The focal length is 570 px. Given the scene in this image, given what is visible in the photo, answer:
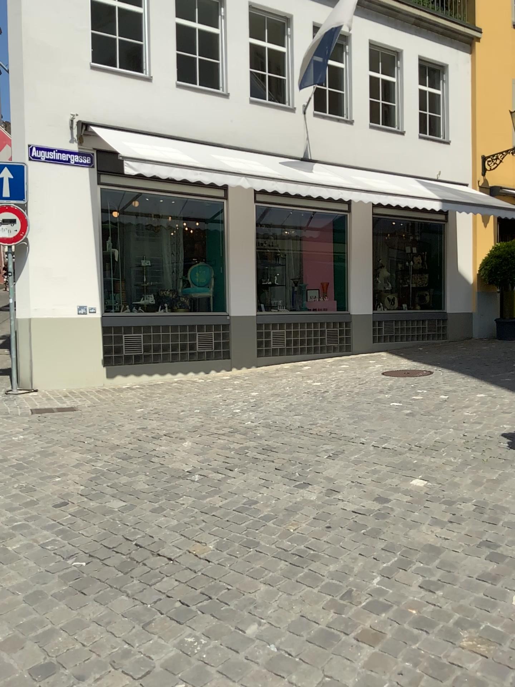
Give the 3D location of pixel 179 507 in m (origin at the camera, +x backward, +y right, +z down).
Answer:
(-3.52, -0.49, 1.02)

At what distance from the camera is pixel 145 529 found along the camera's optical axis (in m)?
3.19

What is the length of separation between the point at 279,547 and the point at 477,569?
960mm

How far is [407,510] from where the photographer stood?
11.2ft

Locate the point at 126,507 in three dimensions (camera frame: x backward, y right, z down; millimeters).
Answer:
(-3523, -818, 1023)

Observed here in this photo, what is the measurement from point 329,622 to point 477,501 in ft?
5.41

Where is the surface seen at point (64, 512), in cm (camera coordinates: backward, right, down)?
(-345, -118, 104)

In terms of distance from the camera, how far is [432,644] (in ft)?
7.01

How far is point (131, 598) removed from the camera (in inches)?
97.2

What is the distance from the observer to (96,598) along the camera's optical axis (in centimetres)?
247

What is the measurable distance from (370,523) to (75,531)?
1652mm

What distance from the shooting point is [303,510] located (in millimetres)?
3424

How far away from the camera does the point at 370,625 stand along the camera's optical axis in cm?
226

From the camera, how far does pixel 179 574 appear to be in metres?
2.67

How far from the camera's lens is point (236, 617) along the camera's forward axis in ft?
7.63
